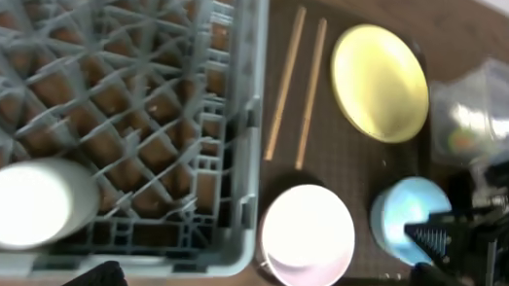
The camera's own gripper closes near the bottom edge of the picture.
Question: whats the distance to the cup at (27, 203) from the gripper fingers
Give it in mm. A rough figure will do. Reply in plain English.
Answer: roughly 200 mm

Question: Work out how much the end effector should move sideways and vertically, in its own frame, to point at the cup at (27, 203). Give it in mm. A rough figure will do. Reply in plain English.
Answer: Move 160 mm to the left and 44 mm down.

